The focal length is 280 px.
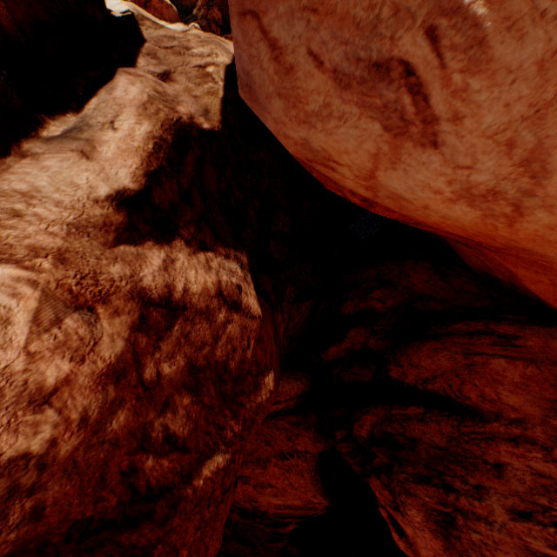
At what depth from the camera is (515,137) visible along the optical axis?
2.84m

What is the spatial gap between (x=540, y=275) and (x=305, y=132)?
15.2ft

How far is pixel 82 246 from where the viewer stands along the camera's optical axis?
12.6ft

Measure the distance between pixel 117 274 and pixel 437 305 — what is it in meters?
8.01

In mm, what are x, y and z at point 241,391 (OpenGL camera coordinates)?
(-823, -2507, -6195)

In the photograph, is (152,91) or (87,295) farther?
(152,91)

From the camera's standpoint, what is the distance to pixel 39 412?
3.08 metres

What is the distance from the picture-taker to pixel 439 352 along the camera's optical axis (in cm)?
720

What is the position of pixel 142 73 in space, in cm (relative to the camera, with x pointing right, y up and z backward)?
(-295, 444, -604)

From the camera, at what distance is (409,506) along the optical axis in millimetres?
6707

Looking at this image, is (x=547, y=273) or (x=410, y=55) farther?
(x=547, y=273)

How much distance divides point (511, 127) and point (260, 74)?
3.45 m

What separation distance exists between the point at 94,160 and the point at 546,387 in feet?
32.5

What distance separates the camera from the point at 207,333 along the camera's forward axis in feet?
17.4

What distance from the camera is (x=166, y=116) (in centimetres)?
523

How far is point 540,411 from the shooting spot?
19.8 ft

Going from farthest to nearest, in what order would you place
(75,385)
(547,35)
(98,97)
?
(98,97), (75,385), (547,35)

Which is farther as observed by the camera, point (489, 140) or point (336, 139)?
point (336, 139)

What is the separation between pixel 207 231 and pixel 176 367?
2.95 metres

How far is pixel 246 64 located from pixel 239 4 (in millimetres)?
722

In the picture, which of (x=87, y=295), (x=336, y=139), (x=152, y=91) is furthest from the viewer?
(x=152, y=91)

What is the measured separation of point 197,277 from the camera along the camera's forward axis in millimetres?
5367

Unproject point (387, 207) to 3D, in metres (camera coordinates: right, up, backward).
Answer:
(2.09, 1.36, -5.33)
